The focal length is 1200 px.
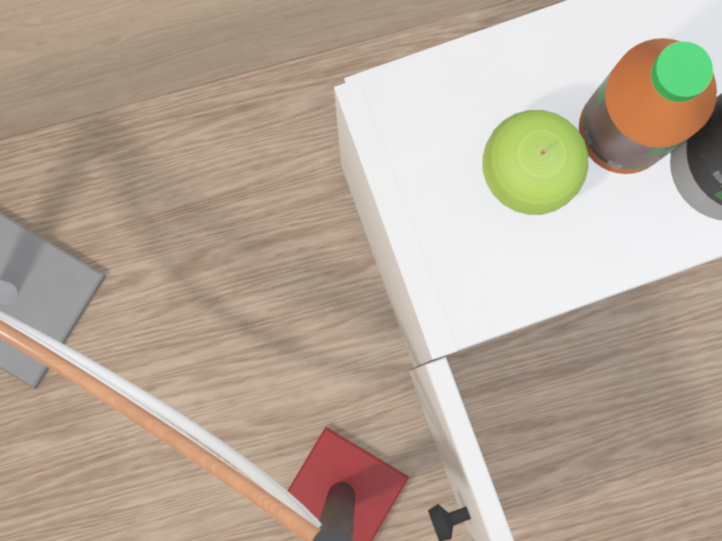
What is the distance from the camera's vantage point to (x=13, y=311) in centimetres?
102.9

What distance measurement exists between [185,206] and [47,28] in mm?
781

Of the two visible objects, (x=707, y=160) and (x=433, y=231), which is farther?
(x=433, y=231)

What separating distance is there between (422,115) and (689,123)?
184 millimetres

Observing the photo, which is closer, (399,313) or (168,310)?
(399,313)

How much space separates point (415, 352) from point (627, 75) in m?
0.331

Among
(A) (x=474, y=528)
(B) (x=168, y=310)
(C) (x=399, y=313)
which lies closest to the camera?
(A) (x=474, y=528)

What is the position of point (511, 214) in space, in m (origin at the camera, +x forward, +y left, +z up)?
(0.778, -0.097, 0.036)

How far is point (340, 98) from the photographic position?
0.785 metres

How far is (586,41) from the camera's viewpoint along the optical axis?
0.789 meters

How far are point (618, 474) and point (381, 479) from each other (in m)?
0.203

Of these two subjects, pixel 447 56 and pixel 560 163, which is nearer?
pixel 560 163

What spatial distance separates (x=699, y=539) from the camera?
102.4 centimetres

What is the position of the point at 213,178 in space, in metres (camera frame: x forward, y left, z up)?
(1.055, 0.129, 0.081)

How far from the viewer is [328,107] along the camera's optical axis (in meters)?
1.062

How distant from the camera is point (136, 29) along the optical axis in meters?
1.716

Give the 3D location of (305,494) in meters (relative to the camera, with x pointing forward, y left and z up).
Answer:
(1.013, 0.047, -0.188)

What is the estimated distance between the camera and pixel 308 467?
39.99 inches

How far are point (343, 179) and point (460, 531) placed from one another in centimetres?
32.0

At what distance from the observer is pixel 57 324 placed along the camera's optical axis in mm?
1028

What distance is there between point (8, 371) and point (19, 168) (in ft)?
0.587

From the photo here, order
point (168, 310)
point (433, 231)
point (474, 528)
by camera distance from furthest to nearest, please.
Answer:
point (168, 310) > point (474, 528) > point (433, 231)

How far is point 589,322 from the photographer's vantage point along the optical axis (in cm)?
104.3
